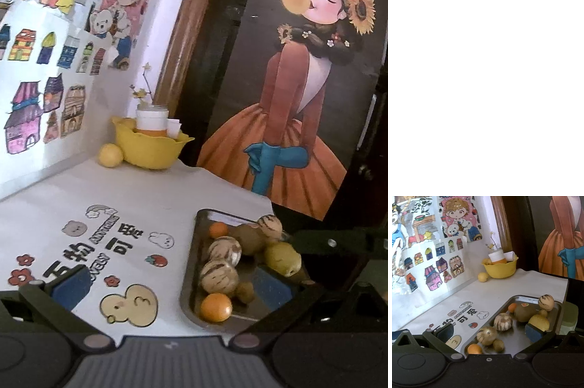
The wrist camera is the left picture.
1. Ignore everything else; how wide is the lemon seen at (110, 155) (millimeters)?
61 mm
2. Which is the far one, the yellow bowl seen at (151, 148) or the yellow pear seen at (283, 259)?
The yellow bowl
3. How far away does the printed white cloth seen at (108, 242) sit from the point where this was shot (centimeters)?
34.9 cm
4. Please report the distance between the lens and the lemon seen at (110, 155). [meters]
0.573 m
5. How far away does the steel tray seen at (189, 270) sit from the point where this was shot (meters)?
0.326 m
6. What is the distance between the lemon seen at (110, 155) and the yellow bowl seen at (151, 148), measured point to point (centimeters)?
9.6 cm
